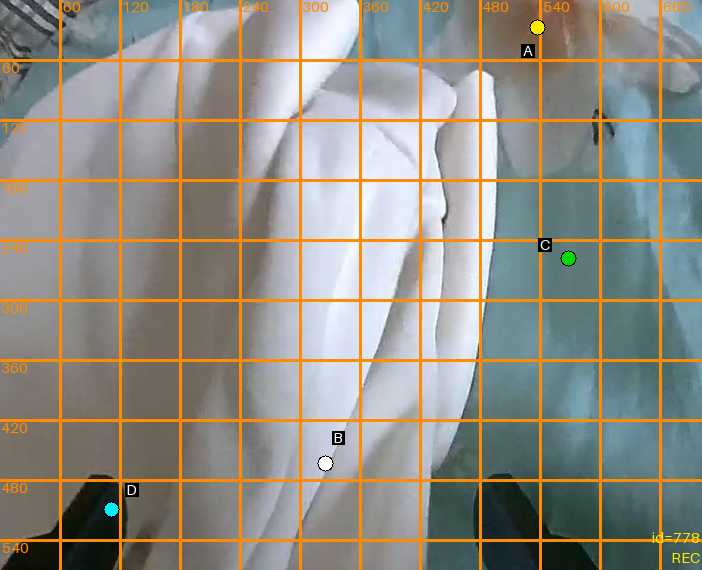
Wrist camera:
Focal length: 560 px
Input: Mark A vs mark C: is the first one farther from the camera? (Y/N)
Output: Y
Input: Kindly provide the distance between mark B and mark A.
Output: Best guess: 5.9 inches.
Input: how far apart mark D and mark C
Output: That's roughly 4.8 inches.
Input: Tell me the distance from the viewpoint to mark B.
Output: Close to 4.2 inches.
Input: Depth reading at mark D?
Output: Its depth is about 3.7 inches.
